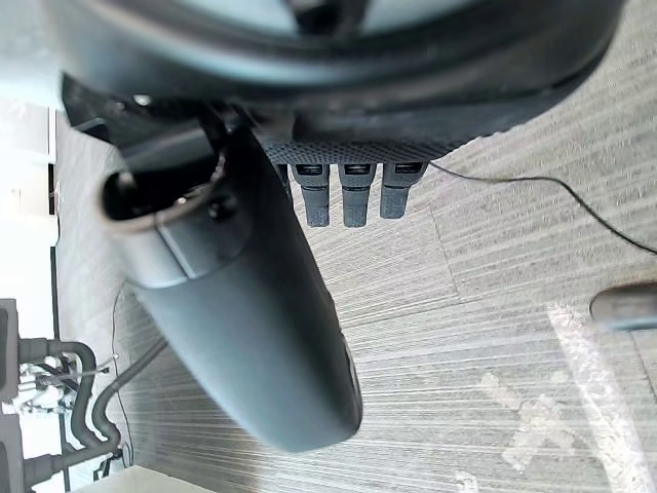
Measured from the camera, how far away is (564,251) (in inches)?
20.44

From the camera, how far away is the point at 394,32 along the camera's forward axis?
0.136 ft

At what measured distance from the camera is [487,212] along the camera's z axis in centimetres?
59.5

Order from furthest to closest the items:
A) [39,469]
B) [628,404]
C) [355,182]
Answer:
[39,469] → [628,404] → [355,182]

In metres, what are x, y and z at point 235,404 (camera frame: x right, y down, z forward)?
(-0.019, 0.029, 0.060)

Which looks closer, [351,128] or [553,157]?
[351,128]

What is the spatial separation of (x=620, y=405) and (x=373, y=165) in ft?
2.033

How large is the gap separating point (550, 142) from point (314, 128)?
0.622 meters

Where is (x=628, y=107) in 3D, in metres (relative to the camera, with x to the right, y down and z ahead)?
(0.449, -0.223, 0.466)

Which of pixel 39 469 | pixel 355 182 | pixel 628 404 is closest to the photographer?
pixel 355 182

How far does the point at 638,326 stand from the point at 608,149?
0.889 ft

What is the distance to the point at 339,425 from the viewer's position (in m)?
0.071

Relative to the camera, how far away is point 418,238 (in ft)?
2.251

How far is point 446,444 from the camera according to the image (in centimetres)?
65.4

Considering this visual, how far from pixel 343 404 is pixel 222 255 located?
46 millimetres

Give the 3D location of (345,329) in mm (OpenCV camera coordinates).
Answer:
(29, 200, 817)

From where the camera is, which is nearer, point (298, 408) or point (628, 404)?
point (298, 408)

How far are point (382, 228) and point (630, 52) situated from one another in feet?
1.665

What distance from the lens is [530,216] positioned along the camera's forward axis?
55.0 centimetres

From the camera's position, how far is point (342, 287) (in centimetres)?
82.1

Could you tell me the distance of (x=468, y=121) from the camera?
0.060m

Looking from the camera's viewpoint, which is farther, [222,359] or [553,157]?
[553,157]

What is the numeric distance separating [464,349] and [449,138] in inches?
25.46
